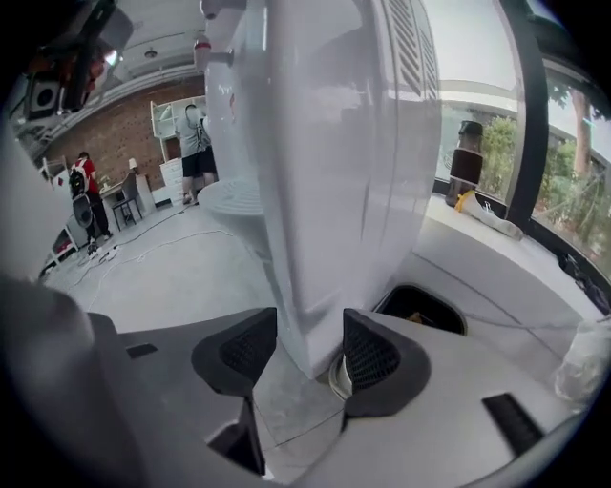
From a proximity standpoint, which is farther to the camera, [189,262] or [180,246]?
[180,246]

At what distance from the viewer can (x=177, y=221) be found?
134.0 centimetres

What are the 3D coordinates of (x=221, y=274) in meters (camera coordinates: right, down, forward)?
(-0.439, 0.178, 0.664)

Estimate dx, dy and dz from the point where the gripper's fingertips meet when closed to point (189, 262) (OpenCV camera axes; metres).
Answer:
(-0.717, 0.085, 0.637)

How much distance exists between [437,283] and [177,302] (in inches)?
37.06

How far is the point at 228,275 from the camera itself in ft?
2.16

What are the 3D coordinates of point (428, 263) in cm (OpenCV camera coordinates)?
(26.3, 5.1, 26.1)

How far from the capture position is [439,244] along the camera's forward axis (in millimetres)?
231

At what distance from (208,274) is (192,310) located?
0.703ft

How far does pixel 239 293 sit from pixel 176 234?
1.07 m

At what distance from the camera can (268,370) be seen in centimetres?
31.6

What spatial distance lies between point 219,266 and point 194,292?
0.19 m

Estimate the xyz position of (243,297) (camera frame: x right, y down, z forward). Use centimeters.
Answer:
(-26.5, 24.1, 55.3)

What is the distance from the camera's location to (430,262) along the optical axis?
10.09 inches

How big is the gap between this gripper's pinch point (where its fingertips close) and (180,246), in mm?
1239

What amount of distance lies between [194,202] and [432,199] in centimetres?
281.2

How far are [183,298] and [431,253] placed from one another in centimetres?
91.2

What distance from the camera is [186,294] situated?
54.5 cm

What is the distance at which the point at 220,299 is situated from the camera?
1.768 feet

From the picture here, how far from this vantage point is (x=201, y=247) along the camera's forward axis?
2.878ft

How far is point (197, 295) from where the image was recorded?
21.52 inches
